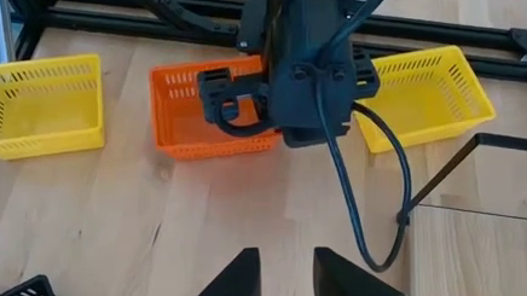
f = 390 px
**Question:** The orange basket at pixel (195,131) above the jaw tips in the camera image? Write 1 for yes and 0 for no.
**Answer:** 1.

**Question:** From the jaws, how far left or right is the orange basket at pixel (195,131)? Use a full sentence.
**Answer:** The lateral move that lines the hand up with the orange basket at pixel (195,131) is 8.7 cm left.

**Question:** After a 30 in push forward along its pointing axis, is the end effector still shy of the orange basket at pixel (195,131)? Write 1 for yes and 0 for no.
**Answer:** 0

